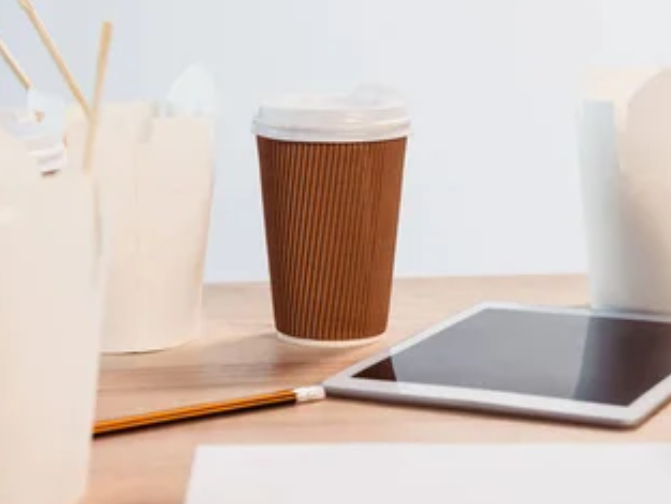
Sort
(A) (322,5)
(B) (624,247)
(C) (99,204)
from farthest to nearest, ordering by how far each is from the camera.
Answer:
1. (A) (322,5)
2. (B) (624,247)
3. (C) (99,204)

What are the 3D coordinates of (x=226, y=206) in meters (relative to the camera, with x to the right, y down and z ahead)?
(-0.24, -0.10, 3.25)

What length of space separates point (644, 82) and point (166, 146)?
0.39m

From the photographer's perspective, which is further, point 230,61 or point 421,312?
point 230,61

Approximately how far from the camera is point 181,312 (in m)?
1.08

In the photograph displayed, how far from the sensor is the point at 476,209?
129 inches

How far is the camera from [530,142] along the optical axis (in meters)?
3.27

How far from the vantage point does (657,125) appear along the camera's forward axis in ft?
3.69

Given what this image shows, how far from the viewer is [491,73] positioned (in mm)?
3223

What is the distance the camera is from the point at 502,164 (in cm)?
327

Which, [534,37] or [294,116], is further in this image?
[534,37]

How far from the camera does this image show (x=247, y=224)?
329 cm

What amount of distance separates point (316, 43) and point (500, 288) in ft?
6.60

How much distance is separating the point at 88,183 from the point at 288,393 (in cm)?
24

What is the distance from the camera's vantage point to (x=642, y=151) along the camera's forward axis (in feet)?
3.72

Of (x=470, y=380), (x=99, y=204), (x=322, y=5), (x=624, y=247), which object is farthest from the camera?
(x=322, y=5)

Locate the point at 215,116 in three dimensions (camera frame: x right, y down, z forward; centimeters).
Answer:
(-9, -10, 109)

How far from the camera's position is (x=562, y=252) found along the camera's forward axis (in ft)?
10.9

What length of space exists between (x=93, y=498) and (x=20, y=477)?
0.05 metres

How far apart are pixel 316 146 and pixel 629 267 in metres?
0.27

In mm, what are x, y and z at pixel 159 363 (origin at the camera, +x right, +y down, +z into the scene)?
(-122, 77, 1038)

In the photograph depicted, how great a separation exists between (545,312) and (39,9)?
7.38 ft

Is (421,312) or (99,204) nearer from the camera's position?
(99,204)
